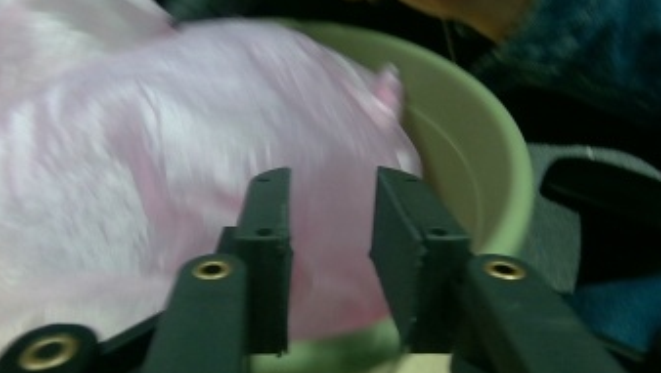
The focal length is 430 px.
Input: Distance of point <147, 49> from camera < 40 centimeters? (yes/no)
Output: Yes
Input: Distance of point <521, 79> from camera < 20 centimeters? (yes/no)
Output: No
Input: Distance of point <519, 55> from camera < 73 centimeters? (yes/no)
Output: Yes
Input: Distance of point <413, 196> from camera < 4.6 centimeters? (yes/no)
Output: No
Input: Distance of point <607, 206> from camera < 24 centimeters? (yes/no)
Output: No
Input: Distance of point <437, 288> from camera < 5 centimeters? (yes/no)
Output: No
